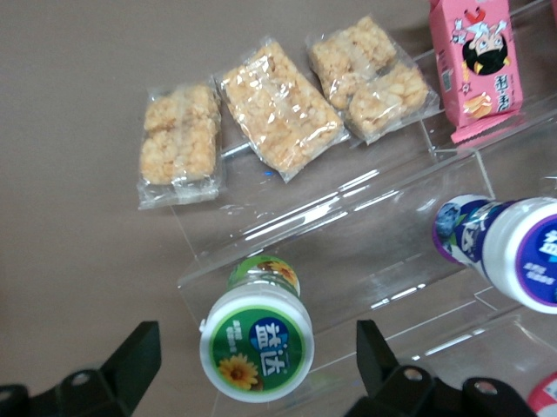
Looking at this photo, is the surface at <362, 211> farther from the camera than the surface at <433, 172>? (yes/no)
Yes.

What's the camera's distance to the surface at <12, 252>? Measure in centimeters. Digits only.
32.6

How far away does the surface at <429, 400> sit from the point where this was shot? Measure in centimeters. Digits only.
8.7

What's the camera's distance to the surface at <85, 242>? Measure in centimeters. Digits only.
32.5

